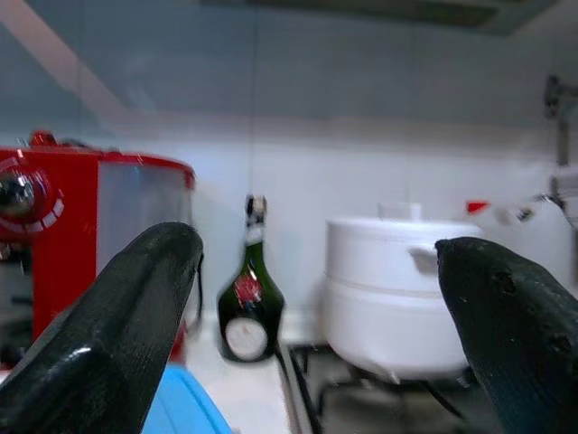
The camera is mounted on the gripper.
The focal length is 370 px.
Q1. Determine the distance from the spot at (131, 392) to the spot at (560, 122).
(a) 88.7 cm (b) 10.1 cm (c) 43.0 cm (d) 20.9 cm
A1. a

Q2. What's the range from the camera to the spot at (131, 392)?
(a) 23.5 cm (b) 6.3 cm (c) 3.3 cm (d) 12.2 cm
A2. b

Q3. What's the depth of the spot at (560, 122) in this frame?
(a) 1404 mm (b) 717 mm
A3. b

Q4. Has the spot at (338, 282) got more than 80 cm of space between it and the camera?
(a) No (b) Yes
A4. a

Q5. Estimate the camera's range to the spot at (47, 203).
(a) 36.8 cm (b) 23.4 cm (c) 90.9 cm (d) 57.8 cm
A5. a

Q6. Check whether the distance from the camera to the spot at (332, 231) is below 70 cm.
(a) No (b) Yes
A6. b

